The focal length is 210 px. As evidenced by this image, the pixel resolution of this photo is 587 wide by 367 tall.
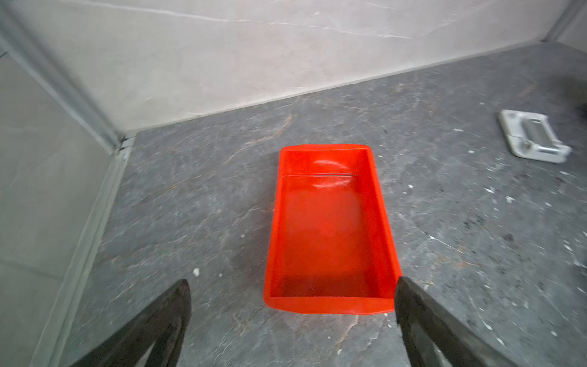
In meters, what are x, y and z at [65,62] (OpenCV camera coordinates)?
(-0.397, -0.196, 0.350)

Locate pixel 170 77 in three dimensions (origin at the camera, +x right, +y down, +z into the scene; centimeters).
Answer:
(-24.8, -20.1, 41.0)

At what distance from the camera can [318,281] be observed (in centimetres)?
25.9

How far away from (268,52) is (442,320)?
479 millimetres

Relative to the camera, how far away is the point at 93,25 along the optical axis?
0.326 meters

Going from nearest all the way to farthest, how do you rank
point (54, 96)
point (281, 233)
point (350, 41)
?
point (281, 233) → point (54, 96) → point (350, 41)

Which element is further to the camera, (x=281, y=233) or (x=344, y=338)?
(x=281, y=233)

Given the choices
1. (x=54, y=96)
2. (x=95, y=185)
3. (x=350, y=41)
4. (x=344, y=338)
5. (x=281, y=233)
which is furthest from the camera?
(x=350, y=41)

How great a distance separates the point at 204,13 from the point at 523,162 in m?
0.588

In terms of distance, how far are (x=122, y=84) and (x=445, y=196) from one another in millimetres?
604

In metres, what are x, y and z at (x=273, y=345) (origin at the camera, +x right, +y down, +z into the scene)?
(-0.022, 0.166, 0.231)

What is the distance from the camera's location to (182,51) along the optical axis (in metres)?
0.385

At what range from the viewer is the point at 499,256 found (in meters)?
0.261

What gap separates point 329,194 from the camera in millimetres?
326

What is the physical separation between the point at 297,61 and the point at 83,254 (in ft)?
1.688

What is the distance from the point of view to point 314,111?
0.457m

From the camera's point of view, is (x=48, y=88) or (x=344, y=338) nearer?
(x=344, y=338)

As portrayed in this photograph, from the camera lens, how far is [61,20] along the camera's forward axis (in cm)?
31.2

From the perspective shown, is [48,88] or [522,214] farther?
[48,88]

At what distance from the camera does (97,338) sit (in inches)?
9.87

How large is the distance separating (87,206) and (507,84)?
0.894 meters

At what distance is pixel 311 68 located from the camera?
0.475 metres

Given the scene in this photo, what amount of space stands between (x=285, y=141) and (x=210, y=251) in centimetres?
23.0
